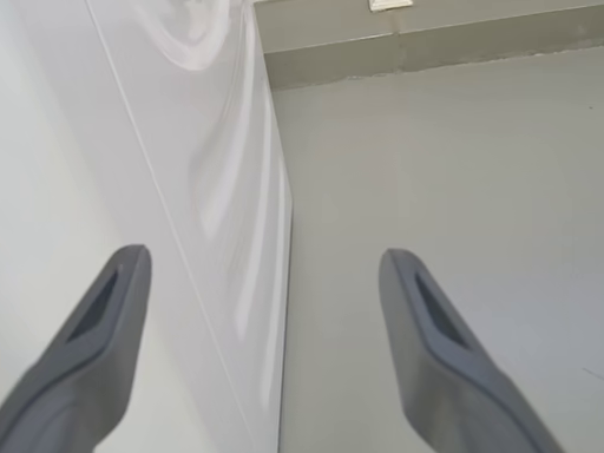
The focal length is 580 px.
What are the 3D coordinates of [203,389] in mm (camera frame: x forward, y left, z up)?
(315, 53, -87)

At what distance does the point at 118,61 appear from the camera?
0.740ft

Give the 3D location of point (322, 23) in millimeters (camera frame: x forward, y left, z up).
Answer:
(962, -35, 342)

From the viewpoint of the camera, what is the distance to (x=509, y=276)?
62.9 cm

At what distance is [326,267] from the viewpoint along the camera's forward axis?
0.671 meters

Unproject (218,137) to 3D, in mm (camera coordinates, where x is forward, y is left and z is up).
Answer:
(390, 57, 60)

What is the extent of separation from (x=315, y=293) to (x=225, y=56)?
0.304 meters

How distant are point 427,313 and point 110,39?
18.2 centimetres

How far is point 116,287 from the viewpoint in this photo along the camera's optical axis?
0.091 metres

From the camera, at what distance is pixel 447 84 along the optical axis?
0.933 m

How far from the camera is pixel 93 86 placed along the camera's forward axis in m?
0.205

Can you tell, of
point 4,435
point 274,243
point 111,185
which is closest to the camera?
point 4,435

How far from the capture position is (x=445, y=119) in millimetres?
856

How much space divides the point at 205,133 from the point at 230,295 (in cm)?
11.2

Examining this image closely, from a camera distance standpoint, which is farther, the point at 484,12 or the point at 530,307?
the point at 484,12

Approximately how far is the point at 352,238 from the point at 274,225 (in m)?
0.140

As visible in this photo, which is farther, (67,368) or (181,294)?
(181,294)

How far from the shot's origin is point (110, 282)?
9.2 cm

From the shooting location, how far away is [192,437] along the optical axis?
1.020 feet

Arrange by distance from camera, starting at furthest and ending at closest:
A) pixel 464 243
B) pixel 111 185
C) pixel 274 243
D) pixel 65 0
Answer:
pixel 464 243 → pixel 274 243 → pixel 111 185 → pixel 65 0

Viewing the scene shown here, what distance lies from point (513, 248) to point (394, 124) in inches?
11.28

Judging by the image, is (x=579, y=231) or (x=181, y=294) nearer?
(x=181, y=294)

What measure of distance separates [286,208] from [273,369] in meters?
0.220
